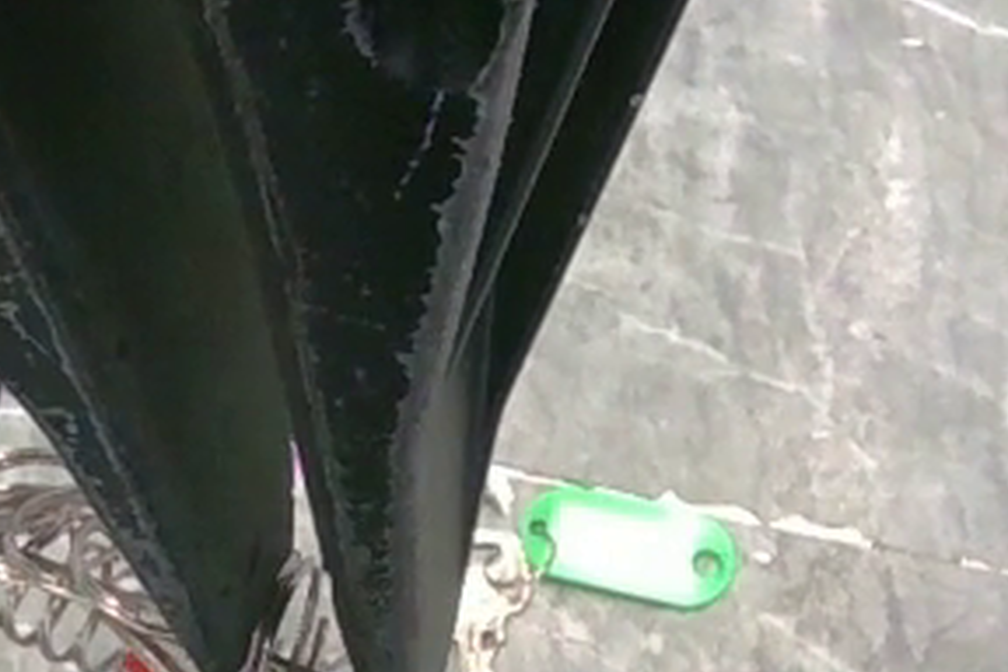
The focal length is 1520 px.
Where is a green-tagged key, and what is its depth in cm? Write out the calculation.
Location: (621, 547)
Edge pixels: (522, 521), (738, 569)
Apparent size = √((738 − 522)² + (569 − 521)²) = 221 px
Actual size ≈ 5.0 cm
Depth = focal length × actual size / apparent size = 1520 × 5.0 / 221 = 34.4 cm
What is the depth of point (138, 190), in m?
0.111
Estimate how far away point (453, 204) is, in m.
0.089
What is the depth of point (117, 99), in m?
0.106
